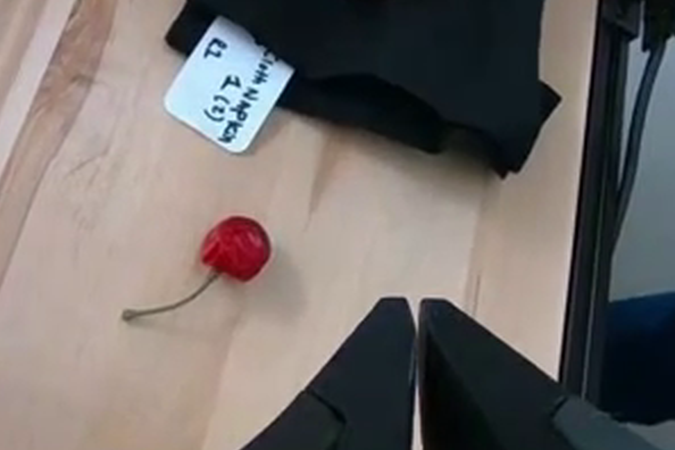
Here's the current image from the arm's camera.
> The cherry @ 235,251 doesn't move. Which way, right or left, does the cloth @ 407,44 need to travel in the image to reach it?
left
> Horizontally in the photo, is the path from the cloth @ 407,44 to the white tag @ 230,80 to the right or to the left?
left
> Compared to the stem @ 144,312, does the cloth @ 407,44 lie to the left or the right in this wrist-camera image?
right
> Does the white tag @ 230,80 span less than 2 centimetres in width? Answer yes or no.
no
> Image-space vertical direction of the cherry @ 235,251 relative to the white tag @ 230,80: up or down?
down
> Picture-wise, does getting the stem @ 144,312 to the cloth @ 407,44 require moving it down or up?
up
